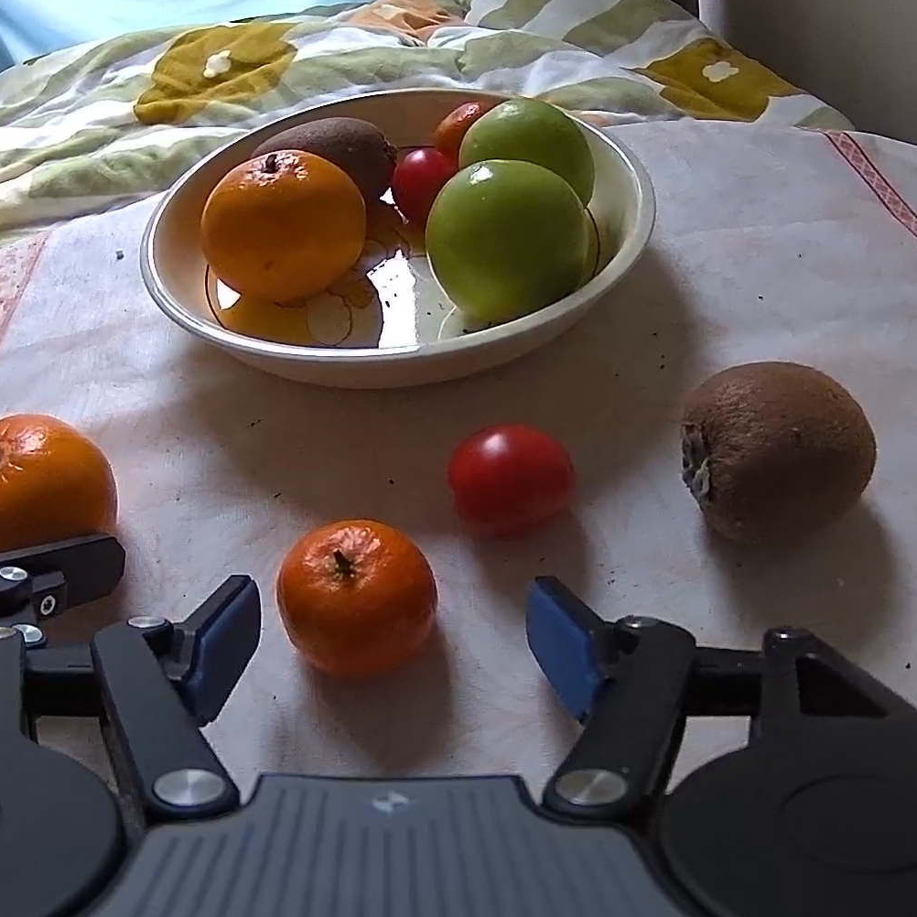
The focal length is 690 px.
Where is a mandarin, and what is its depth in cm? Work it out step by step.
Location: (358, 596)
Endpoints: (333, 522), (383, 673)
Apparent size = √((383 − 333)² + (673 − 522)²) = 159 px
Physical size ≈ 3.8 cm
Depth = focal length × physical size / apparent size = 690 × 3.8 / 159 = 16.5 cm
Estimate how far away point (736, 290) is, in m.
0.241
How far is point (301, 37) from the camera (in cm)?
82.4
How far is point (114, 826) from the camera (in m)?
0.048
